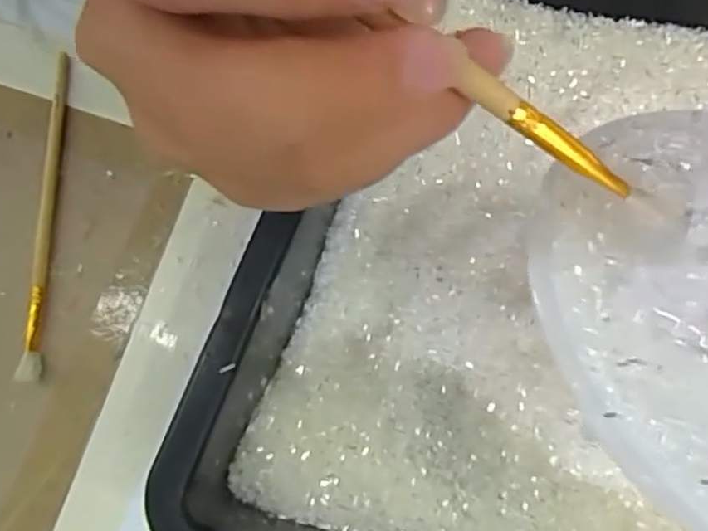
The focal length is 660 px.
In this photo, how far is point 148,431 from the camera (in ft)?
0.994

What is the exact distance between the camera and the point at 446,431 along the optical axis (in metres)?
0.292

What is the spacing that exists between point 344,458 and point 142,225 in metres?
0.152

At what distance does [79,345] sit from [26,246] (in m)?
0.067

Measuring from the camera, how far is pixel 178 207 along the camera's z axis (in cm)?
32.7

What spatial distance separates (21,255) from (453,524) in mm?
249

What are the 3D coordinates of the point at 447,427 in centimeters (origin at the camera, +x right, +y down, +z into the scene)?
(4.2, 7.2, 29.2)

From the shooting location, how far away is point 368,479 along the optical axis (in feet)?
0.891

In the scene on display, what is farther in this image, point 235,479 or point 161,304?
point 161,304

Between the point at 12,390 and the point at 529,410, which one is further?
the point at 12,390

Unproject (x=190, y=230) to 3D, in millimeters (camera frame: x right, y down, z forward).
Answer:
(-81, -17, 323)

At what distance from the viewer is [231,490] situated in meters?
0.257

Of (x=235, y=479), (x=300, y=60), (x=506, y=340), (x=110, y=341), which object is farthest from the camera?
(x=110, y=341)

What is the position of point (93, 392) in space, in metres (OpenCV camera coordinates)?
(-0.124, 0.060, 0.310)

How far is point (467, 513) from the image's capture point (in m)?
0.280

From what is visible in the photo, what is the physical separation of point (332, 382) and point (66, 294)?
13.9cm

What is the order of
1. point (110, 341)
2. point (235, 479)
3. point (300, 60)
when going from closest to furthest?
point (300, 60), point (235, 479), point (110, 341)

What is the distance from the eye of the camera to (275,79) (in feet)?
0.373

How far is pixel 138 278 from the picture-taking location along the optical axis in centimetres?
32.0

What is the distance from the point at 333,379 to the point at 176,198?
0.404 ft

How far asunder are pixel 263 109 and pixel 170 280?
0.220 m

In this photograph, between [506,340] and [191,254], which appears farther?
[191,254]

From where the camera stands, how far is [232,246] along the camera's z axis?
0.322 meters
